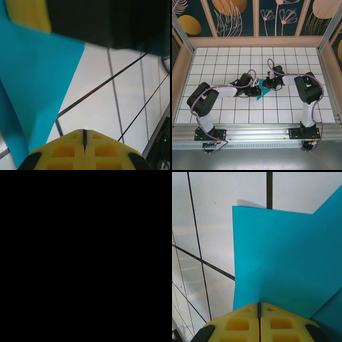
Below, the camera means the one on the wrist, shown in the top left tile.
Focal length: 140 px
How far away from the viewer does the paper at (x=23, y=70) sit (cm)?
10.3 centimetres

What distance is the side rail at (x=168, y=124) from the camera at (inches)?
16.8 inches

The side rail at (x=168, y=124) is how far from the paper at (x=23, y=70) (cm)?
46.0 centimetres

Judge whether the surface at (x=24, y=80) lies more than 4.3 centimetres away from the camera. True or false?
true

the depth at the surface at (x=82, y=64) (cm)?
14.9 centimetres

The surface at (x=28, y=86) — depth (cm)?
10.7 centimetres

